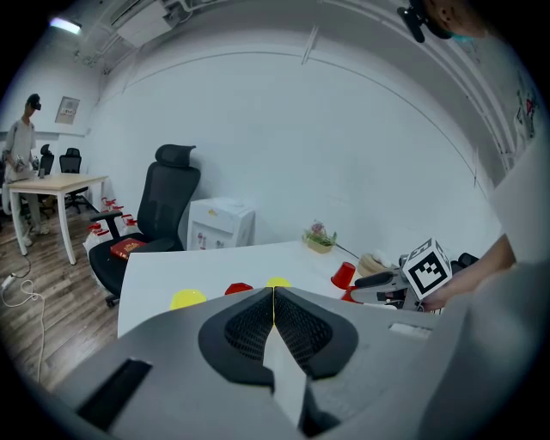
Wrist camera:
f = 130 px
the office chair at (164, 207) depth value: 728 millimeters
point (282, 197) distance from viewpoint: 866 millimeters
point (242, 300) depth value: 80 millimeters
point (281, 311) distance from lens: 91 millimeters
